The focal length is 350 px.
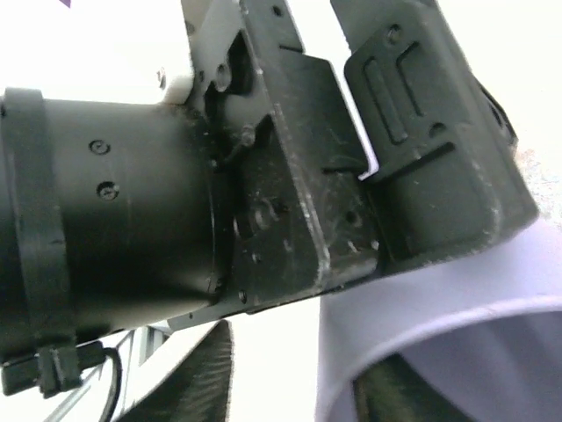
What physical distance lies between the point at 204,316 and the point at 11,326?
0.171 ft

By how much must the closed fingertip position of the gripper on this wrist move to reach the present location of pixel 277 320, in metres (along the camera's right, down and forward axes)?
(-0.007, 0.038, 0.134)

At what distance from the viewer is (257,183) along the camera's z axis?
2.77 inches

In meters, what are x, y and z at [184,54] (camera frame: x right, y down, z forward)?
(-0.025, -0.039, 0.086)

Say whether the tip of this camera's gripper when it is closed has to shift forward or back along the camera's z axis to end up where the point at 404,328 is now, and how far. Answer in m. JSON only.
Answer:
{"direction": "back", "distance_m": 0.019}

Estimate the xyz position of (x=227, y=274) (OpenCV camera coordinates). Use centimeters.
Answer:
(-1.4, 1.5, 8.4)

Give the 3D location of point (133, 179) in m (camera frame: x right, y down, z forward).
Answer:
(-0.030, -0.006, 0.067)

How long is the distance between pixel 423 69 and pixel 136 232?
0.062m

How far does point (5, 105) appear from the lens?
0.198 ft

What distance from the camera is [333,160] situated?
0.214 ft

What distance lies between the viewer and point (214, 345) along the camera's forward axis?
0.075m

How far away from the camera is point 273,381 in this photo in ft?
0.663

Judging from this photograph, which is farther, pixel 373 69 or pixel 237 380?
pixel 237 380

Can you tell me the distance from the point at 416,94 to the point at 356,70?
0.016 metres

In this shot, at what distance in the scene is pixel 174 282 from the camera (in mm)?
75

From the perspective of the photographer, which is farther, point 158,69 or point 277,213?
point 158,69

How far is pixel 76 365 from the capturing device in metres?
0.065

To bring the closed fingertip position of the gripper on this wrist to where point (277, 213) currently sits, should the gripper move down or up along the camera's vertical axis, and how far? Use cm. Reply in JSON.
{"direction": "up", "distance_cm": 3.4}

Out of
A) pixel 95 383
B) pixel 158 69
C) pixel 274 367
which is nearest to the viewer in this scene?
pixel 158 69

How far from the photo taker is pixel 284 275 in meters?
0.066

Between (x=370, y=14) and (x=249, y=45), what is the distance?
0.085 ft

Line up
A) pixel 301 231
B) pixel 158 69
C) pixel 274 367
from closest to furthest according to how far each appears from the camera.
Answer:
pixel 301 231 → pixel 158 69 → pixel 274 367

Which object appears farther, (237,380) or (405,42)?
(237,380)

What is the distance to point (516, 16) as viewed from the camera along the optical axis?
225 millimetres

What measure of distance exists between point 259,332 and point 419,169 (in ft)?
0.650

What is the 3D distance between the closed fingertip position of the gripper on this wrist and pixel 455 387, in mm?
78

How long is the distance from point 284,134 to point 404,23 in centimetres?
3.1
